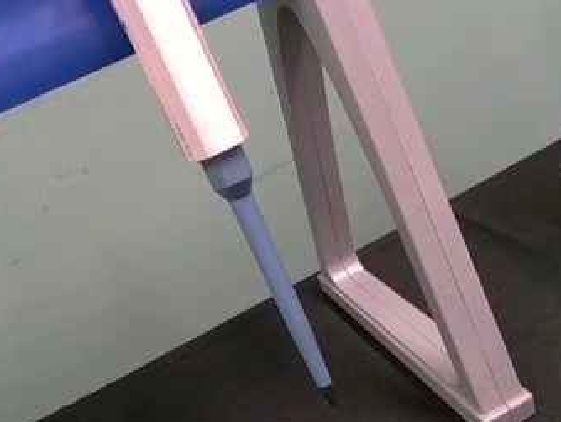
Operator: How far away does the point at [464, 375] sit from the point where this was shot?
Robot: 272 mm
Operator: What's the camera's distance to the point at [118, 123]?
Robot: 631 mm
Operator: The pipette at [163, 14] or the point at [350, 29]: which one is farther away from the camera?
Robot: The point at [350, 29]
Operator: From where this photo was taken, how far away is the point at [330, 192]?
Robot: 358 mm
Operator: How far does the point at [123, 100] lie from the point of view of this shot?
Robot: 626 mm
Operator: i need the depth for the point at [61, 340]
Robot: 670 mm
